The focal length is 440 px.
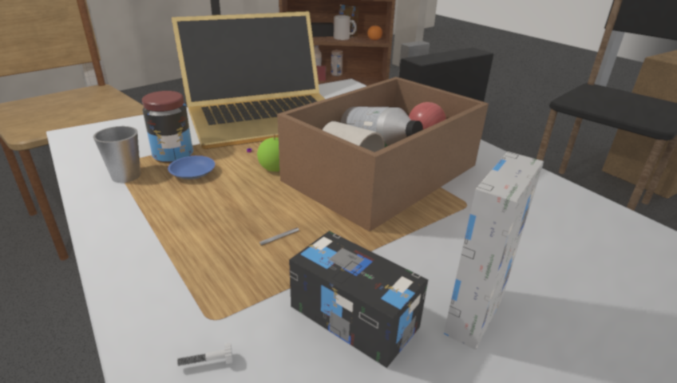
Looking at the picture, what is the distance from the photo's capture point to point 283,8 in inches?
94.27

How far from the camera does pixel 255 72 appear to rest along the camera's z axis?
1.046 metres

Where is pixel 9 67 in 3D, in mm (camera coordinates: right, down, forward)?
(-1164, -439, 1565)

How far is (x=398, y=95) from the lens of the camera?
2.874ft

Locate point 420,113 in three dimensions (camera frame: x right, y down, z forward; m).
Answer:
(0.141, -0.134, 0.763)

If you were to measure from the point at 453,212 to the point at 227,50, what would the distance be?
653 millimetres

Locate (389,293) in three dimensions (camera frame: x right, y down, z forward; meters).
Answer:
(0.049, 0.099, 0.431)

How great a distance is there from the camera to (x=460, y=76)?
96.85 inches

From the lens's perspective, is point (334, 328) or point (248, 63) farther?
point (248, 63)

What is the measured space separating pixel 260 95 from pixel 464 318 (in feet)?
2.528

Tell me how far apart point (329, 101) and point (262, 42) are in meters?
0.391

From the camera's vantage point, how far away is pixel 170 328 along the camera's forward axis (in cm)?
47.6

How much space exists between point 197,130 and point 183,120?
0.120 meters

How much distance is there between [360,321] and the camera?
1.430ft

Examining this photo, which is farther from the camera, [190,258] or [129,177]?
[129,177]

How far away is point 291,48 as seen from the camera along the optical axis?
107.1 cm

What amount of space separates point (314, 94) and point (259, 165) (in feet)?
1.204

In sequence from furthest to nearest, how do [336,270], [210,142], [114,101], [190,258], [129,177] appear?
[114,101] > [210,142] > [129,177] > [190,258] > [336,270]

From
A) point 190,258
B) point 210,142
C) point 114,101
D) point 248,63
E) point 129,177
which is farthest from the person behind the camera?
point 114,101

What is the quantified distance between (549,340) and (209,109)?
2.631 feet

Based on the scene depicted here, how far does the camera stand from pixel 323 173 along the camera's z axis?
2.167 ft

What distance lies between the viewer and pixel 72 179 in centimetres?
73.6

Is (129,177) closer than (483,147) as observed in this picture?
Yes
